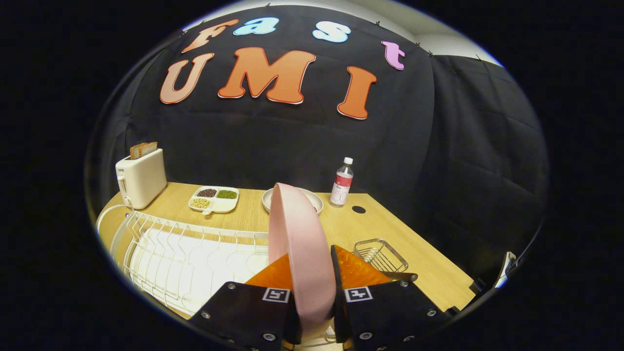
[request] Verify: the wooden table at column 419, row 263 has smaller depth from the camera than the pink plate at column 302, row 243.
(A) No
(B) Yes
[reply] (A)
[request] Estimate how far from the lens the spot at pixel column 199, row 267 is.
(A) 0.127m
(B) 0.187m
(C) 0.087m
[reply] (B)
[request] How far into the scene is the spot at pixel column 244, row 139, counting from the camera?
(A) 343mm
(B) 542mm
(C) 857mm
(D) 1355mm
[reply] (B)
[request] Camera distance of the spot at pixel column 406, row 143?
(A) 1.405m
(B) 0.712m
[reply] (B)
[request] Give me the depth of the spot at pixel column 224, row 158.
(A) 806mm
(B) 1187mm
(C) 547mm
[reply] (C)
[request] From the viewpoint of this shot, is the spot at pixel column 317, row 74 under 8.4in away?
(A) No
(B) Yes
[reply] (A)
